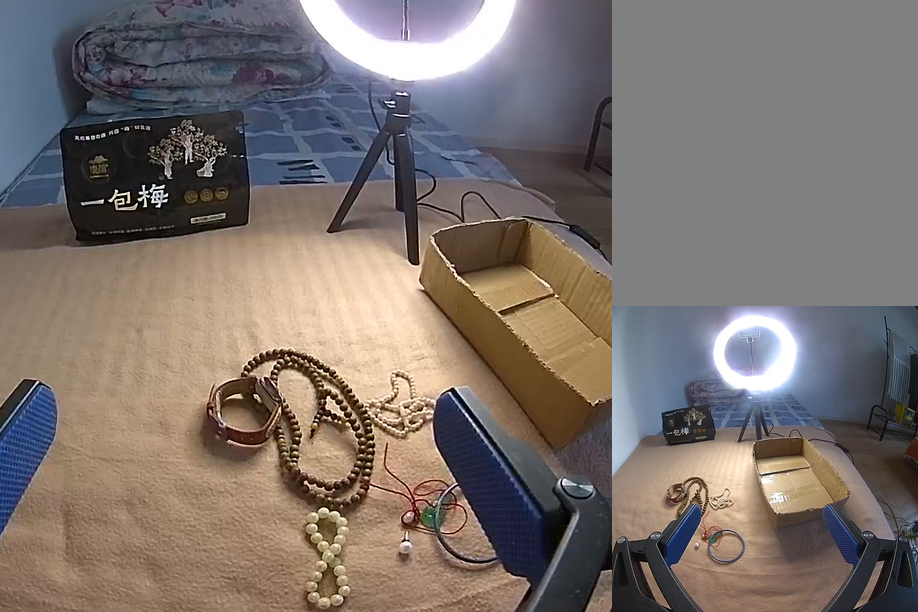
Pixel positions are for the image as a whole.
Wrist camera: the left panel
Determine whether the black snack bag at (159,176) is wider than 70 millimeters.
yes

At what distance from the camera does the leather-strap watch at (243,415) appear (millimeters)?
350 millimeters

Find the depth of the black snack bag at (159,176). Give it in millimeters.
562 millimeters

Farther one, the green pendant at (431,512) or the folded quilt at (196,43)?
the folded quilt

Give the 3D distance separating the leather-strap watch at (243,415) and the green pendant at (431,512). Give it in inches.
6.6 inches

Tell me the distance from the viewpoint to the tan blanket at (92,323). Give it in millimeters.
448 millimeters

